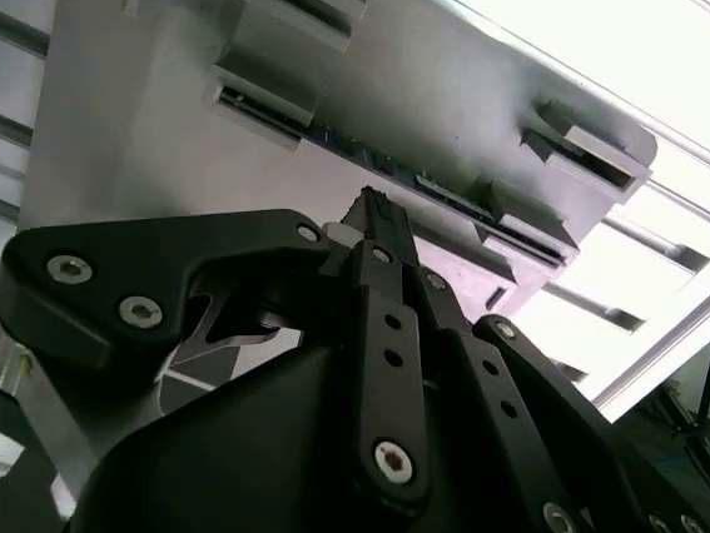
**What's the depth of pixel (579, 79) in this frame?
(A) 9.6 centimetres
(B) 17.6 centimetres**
B

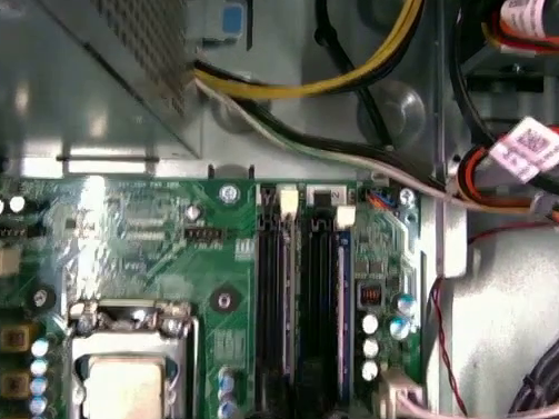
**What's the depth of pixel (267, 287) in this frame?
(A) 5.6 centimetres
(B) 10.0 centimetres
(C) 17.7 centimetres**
C

